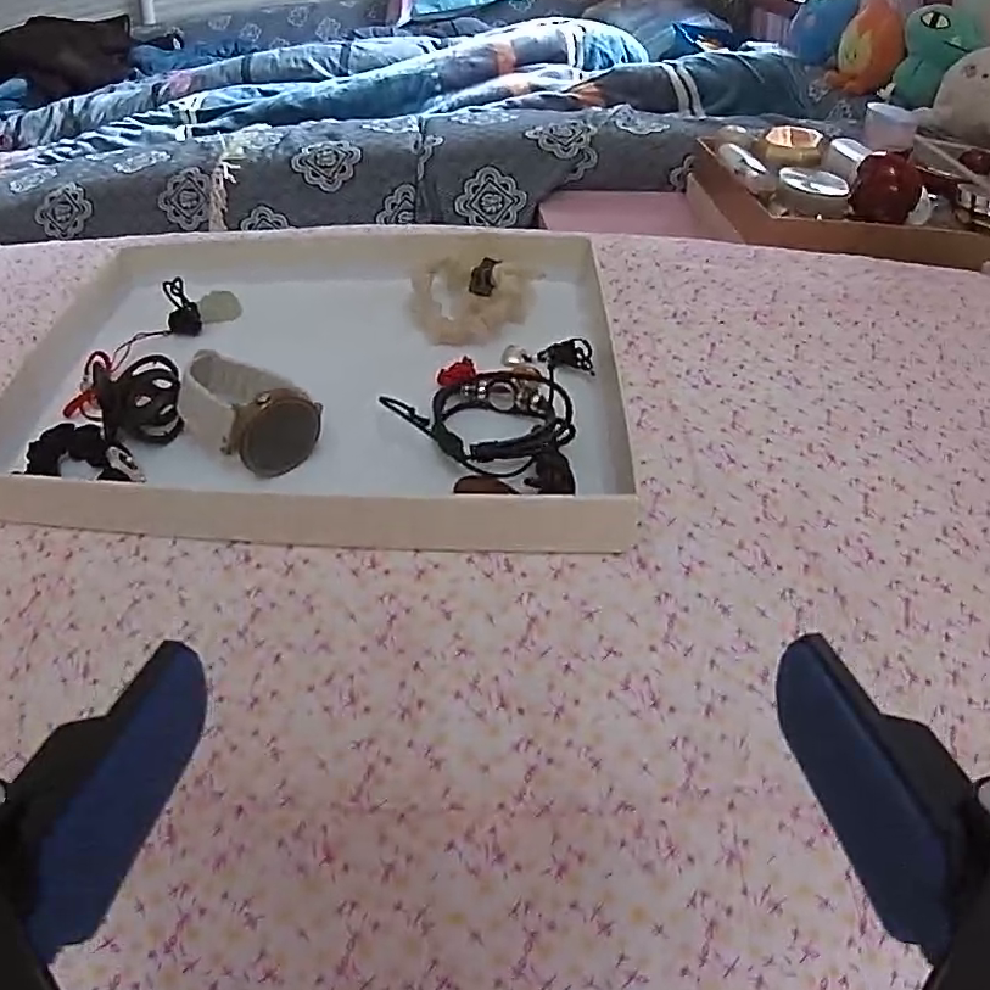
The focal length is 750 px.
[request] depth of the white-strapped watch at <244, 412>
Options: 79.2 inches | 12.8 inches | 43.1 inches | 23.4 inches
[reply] 12.8 inches
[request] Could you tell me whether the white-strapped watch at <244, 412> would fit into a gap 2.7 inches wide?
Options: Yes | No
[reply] Yes
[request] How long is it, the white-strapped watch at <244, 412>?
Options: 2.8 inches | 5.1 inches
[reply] 2.8 inches
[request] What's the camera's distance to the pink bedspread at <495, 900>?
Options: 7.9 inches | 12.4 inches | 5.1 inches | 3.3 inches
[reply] 7.9 inches
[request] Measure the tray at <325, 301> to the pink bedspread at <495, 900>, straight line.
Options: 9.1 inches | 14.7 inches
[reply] 14.7 inches
